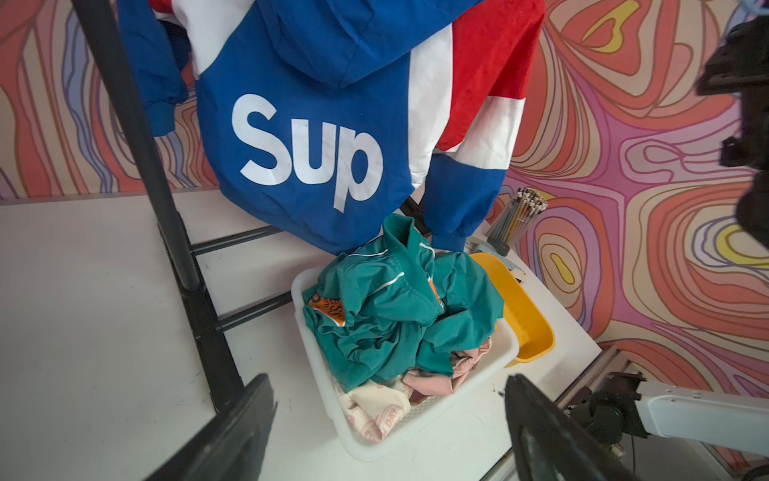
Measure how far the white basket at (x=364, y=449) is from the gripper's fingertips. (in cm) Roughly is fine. 28 cm
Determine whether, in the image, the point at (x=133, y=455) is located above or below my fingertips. below
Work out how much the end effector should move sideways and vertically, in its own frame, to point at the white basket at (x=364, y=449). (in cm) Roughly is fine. left 2 cm and down 26 cm
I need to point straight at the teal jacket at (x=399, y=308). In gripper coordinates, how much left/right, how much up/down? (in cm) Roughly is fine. right 2 cm and down 16 cm
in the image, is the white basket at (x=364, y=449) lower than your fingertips yes
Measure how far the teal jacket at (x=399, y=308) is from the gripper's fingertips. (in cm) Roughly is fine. 28 cm
